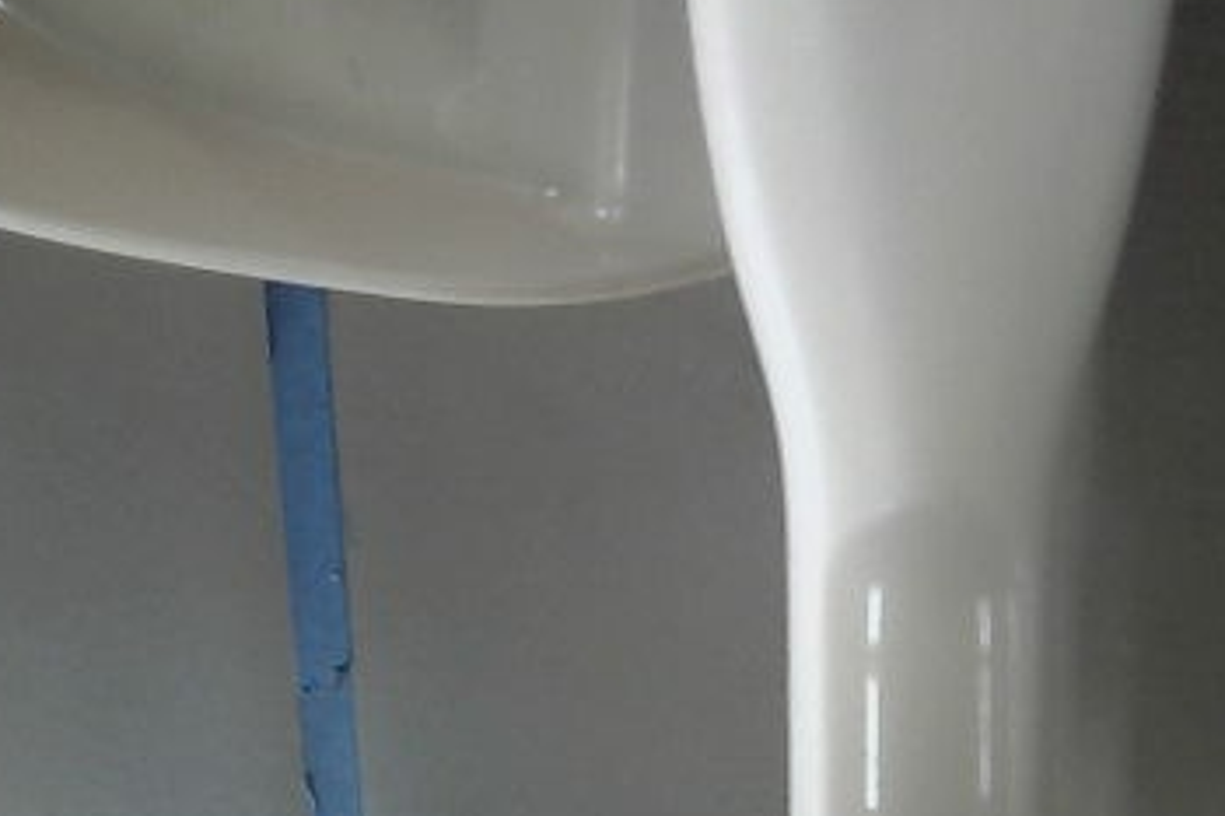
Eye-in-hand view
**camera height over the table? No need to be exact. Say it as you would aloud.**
eight inches

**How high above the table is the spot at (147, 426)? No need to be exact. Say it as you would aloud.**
zero inches

